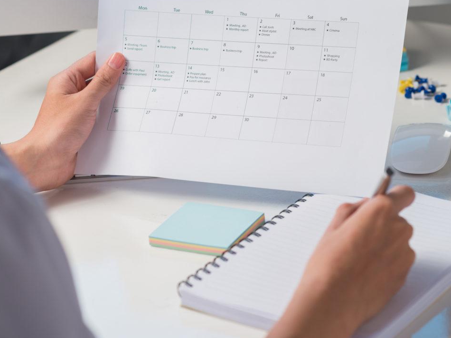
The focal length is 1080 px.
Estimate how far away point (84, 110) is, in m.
1.000
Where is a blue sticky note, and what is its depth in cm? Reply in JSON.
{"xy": [206, 229], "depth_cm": 91.6}
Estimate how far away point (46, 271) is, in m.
0.667
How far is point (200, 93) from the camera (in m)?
1.003
